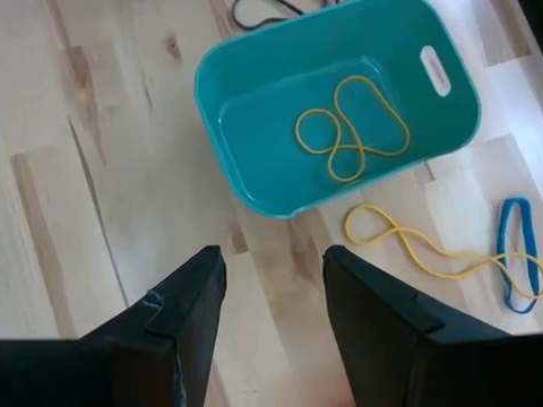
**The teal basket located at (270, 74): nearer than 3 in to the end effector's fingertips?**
no

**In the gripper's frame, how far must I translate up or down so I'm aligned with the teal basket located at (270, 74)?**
1.9 in up

